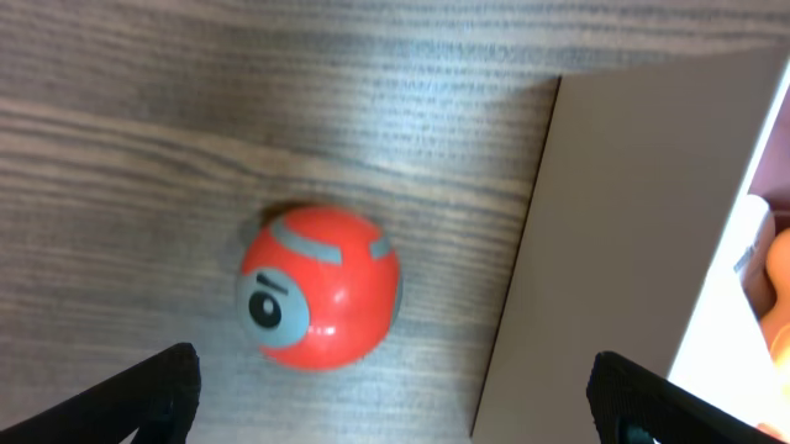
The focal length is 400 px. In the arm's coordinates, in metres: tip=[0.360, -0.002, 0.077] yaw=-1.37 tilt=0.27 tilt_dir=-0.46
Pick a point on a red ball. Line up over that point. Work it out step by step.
Red ball: pixel (319, 285)
Spot straight below the gripper: (375, 304)
Error right in the image: about -0.018 m
Error up in the image: about 0.008 m
Image right, in the arm's axes = (cos(yaw), sin(yaw)) = (cos(-1.37), sin(-1.37)) = (0.199, -0.980)
Image up, in the arm's axes = (-sin(yaw), cos(yaw)) = (0.980, 0.199)
Move = error right * image right + error up * image up = -0.018 * (0.199, -0.980) + 0.008 * (0.980, 0.199) = (0.004, 0.019) m
Goal = tip + move = (0.360, -0.002) + (0.004, 0.019) = (0.364, 0.017) m
Length of the move = sqrt(0.004^2 + 0.019^2) = 0.019 m
Lined up before moving (within 0.02 m)? 0.019 < 0.02, so yes
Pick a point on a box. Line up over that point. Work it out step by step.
Box: pixel (626, 289)
Spot straight below the gripper: (375, 304)
Error right in the image: about 0.075 m
Error up in the image: about 0.007 m
Image right, in the arm's axes = (cos(yaw), sin(yaw)) = (cos(-1.37), sin(-1.37)) = (0.199, -0.980)
Image up, in the arm's axes = (-sin(yaw), cos(yaw)) = (0.980, 0.199)
Move = error right * image right + error up * image up = 0.075 * (0.199, -0.980) + 0.007 * (0.980, 0.199) = (0.022, -0.072) m
Goal = tip + move = (0.360, -0.002) + (0.022, -0.072) = (0.382, -0.074) m
Length of the move = sqrt(0.022^2 + (-0.072)^2) = 0.075 m
Lined up before moving (within 0.02 m)? 0.075 >= 0.02, so no
